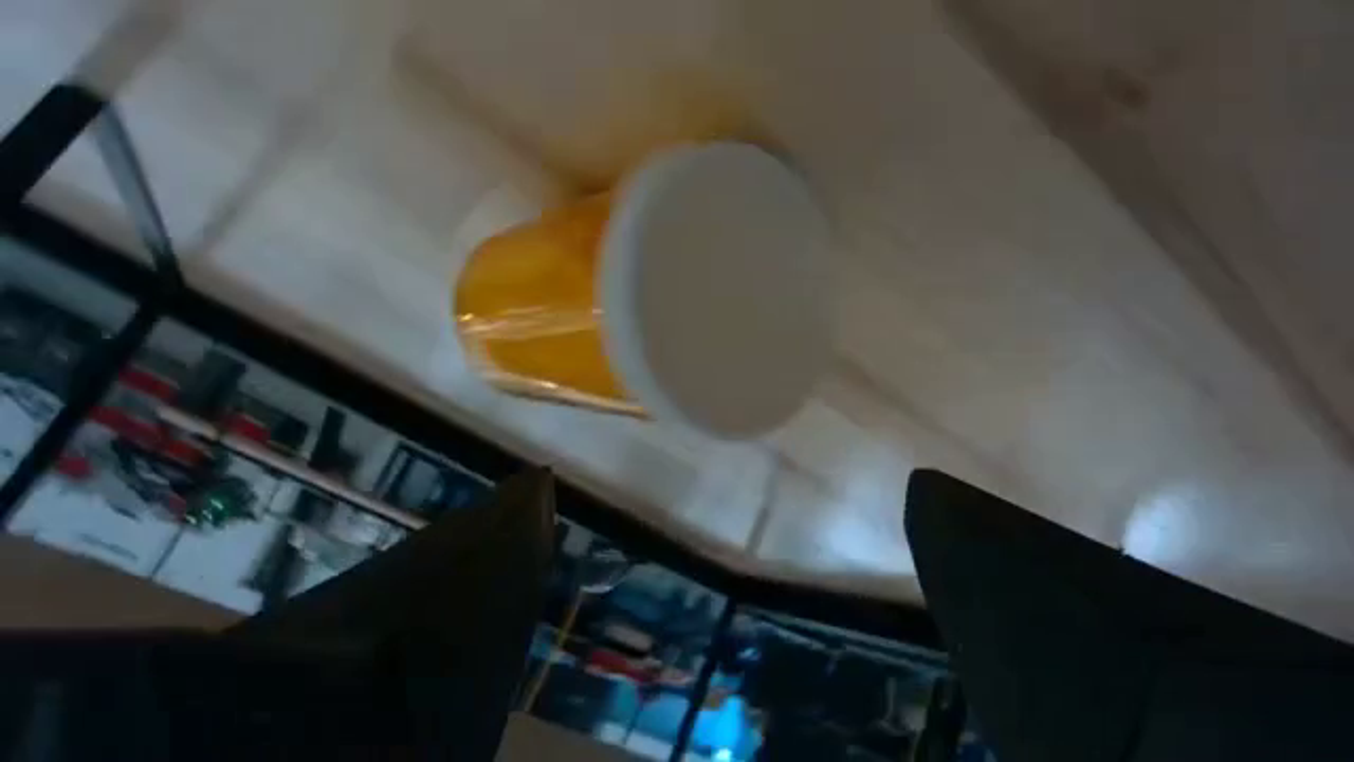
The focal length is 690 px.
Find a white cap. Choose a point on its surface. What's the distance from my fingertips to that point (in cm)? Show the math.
Where the fingertips would meet: at (745, 507), depth ~ 11.0 cm
White cap: at (711, 274), depth ~ 10.8 cm
Ahead = object depth - fingertip depth = 10.8 - 11.0 = -0.2 cm
Right of the fingertips ~ -0.5 cm
Down from the fingertips ~ -3.7 cm
Distance = sqrt(ahead**2 + right**2 + down**2) = sqrt((-0.2)**2 + (-0.5)**2 + (-3.7)**2) = 3.7 cm
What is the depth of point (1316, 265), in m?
0.09
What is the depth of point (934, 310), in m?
0.13
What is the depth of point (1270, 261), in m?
0.09
